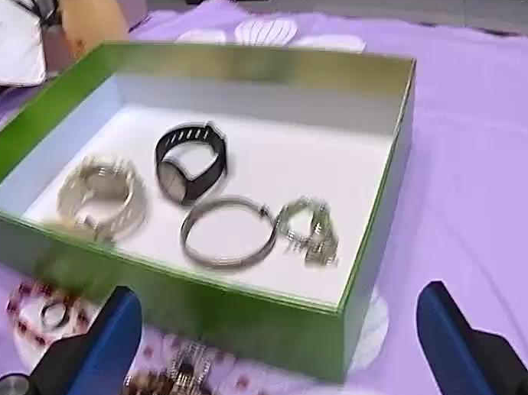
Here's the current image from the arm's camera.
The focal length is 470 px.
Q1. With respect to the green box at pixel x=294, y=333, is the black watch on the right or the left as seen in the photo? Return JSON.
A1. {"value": "left"}

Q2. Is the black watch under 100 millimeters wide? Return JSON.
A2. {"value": true}

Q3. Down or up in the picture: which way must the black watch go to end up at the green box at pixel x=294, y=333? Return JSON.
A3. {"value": "down"}

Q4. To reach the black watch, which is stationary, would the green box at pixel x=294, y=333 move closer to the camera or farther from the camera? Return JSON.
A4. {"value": "farther"}

